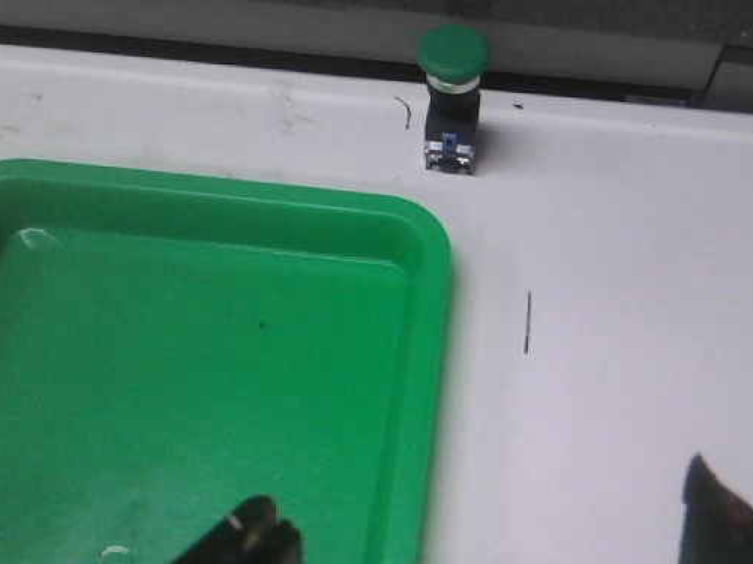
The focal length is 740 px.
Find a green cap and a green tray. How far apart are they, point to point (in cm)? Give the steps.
Green cap: at (453, 51), depth: about 37.9 cm
Green tray: at (213, 344), depth: about 37.5 cm
Gap in the image plane: about 19.3 cm
Depth gap = 37.9 - 37.5 = 0.4 cm
Distance = sqrt(gap in the image plane^2 + depth gap^2) = sqrt(19.3^2 + 0.4^2) = 19.3 cm
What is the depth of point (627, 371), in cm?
38.2
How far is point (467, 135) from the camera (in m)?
0.415
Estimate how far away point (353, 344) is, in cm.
37.9
